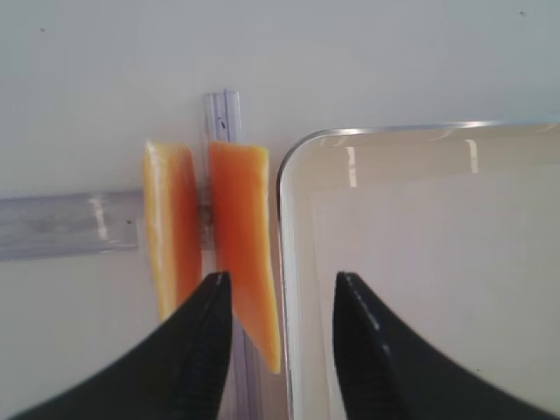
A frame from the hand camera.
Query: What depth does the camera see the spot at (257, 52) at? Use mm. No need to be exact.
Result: ~233 millimeters
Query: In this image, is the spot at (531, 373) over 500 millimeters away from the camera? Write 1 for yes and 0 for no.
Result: 0
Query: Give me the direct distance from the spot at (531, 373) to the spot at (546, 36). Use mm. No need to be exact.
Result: ~206 millimeters
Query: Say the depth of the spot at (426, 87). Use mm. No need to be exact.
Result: ~242 millimeters
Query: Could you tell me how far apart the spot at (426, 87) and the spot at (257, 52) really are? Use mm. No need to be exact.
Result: ~96 millimeters
